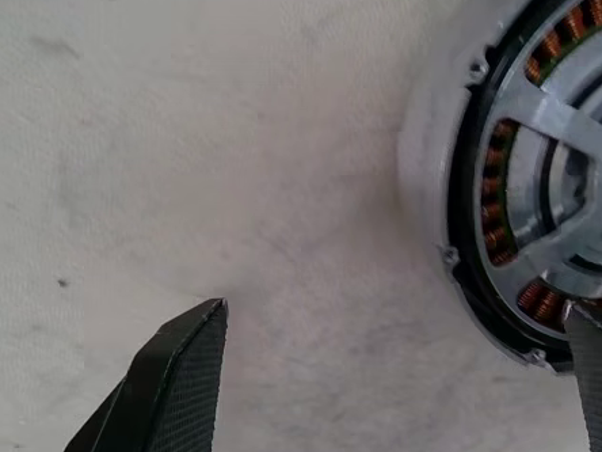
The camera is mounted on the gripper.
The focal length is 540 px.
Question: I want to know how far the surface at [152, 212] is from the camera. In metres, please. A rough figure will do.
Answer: 0.12 m

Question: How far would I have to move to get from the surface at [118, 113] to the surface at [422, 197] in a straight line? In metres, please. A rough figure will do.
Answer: 0.06 m

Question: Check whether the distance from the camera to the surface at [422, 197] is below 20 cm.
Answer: Yes

